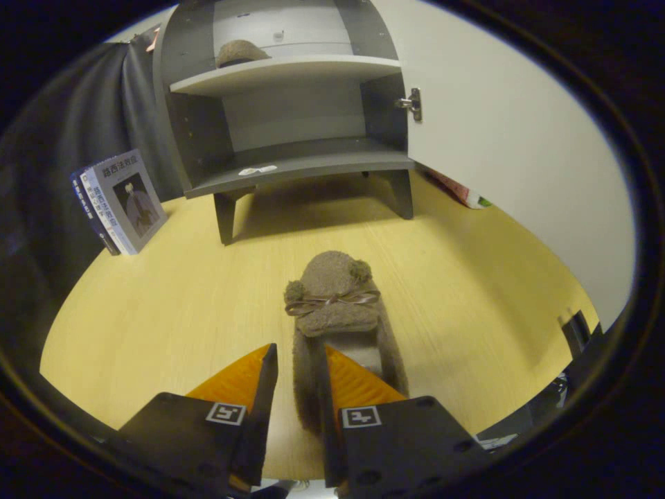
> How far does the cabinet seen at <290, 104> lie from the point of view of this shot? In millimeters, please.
~443 millimeters
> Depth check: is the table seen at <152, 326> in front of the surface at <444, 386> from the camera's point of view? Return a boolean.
False
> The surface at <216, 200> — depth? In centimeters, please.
~34.1 centimeters
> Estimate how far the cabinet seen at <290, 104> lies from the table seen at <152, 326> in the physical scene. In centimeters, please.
~60.0 centimeters
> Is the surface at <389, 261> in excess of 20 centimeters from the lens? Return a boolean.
True
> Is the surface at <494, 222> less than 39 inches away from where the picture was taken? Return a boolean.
True
